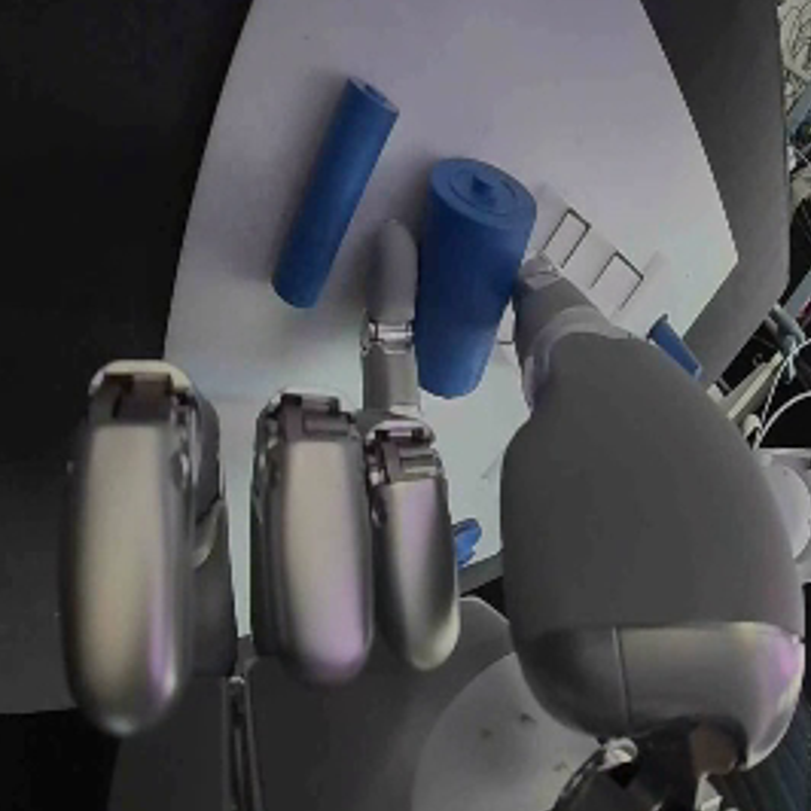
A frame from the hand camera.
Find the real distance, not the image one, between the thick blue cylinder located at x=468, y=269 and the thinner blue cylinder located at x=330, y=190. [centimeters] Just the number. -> 4.1
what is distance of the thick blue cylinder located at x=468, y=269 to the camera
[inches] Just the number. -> 4.5
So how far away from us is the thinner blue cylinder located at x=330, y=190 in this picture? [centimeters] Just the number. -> 9.7
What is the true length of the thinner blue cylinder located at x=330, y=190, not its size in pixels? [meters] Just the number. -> 0.051
